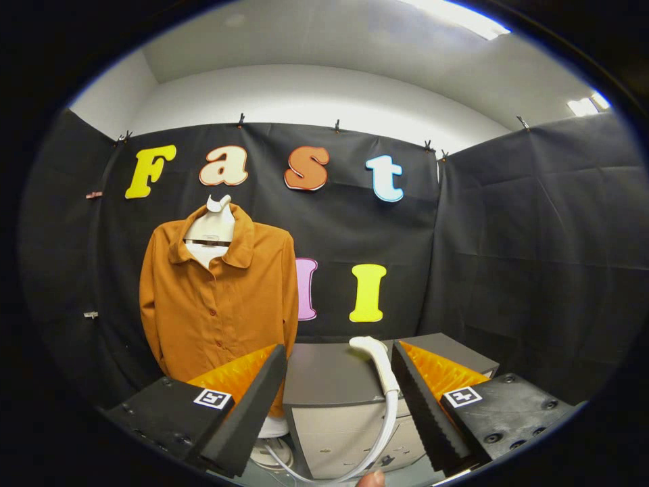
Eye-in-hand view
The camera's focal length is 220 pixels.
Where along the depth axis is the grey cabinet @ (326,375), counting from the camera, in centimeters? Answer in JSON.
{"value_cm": 43.1}
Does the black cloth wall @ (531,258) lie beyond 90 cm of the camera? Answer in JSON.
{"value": false}
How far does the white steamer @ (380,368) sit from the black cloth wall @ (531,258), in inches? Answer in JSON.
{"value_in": 26.2}
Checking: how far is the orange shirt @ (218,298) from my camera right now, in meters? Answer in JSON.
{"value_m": 0.473}
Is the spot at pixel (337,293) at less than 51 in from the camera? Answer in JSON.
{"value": true}
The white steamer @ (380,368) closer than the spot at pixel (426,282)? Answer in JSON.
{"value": true}
